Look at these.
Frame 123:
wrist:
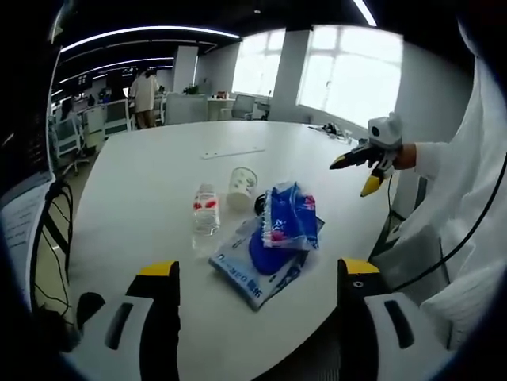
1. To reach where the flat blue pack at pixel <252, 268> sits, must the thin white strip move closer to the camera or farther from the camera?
closer
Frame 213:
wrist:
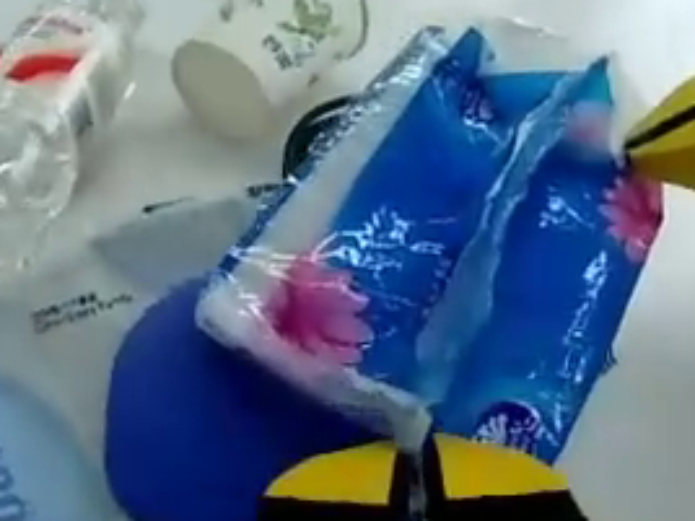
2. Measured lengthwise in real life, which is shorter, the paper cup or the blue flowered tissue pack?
paper cup
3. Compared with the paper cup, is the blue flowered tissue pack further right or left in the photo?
right
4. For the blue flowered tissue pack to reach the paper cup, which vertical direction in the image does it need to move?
up
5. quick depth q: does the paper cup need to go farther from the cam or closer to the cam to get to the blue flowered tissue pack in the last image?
closer
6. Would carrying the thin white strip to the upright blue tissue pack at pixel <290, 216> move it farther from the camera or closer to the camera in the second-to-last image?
closer
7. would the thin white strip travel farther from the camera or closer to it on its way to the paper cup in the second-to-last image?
closer
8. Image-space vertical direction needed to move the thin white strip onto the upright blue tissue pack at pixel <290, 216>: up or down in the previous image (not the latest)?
down
